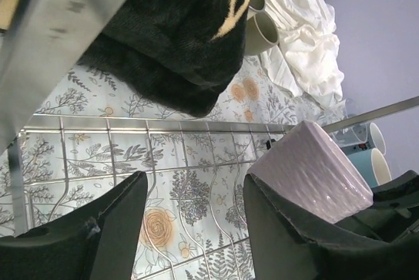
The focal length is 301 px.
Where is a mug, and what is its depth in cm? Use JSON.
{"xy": [313, 174], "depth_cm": 26.5}
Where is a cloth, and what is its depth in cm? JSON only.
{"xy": [301, 31], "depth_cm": 54.9}
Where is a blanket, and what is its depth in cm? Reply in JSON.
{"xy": [174, 31], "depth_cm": 25.1}
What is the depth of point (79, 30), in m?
0.074
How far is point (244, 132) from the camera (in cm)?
44.6
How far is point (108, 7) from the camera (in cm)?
6.8
